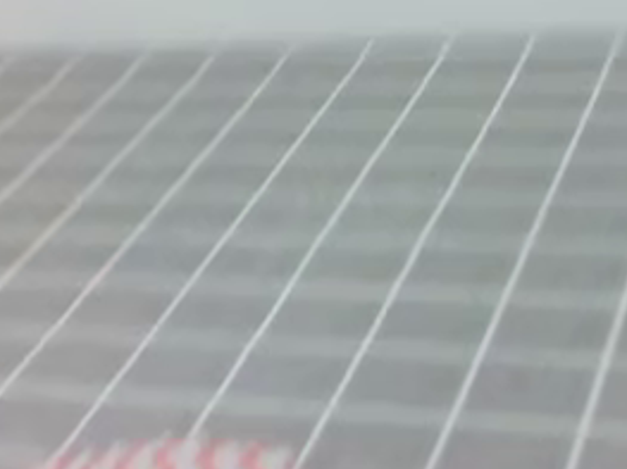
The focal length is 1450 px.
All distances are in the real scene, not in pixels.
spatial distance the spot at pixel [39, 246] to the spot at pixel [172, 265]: 7.1 centimeters.
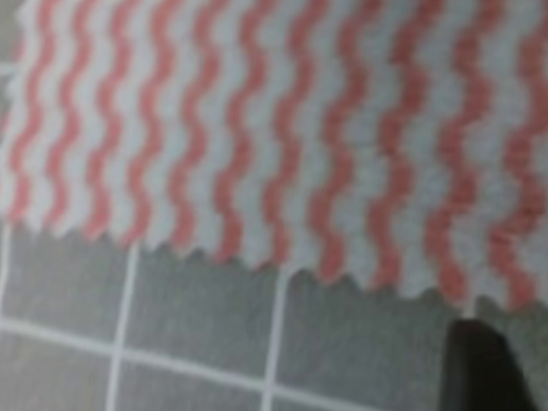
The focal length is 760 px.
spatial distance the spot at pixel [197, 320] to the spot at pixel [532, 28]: 11.1 centimeters.
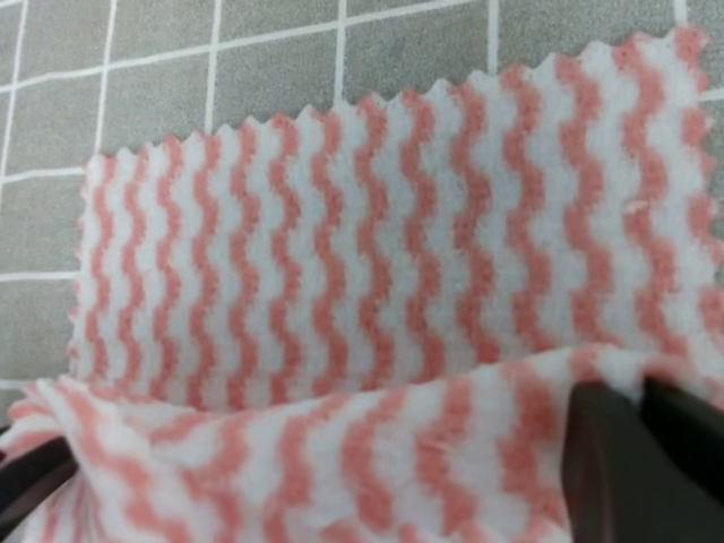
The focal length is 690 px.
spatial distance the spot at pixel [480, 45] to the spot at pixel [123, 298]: 13.6 centimeters.
